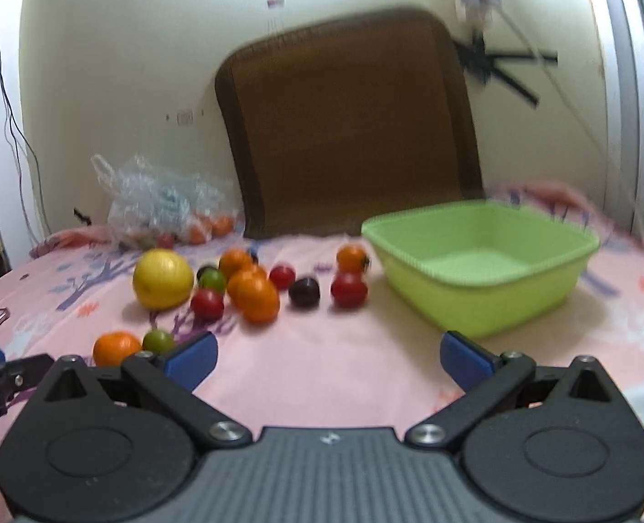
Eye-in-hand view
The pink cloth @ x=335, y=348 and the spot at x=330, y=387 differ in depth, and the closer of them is the spot at x=330, y=387.
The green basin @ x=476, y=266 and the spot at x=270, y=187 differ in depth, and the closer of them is the green basin @ x=476, y=266.
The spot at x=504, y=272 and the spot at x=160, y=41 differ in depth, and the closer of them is the spot at x=504, y=272.
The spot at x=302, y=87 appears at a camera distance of 46 centimeters.
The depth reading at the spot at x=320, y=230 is 48 centimeters.
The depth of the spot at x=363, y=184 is 50 centimeters.
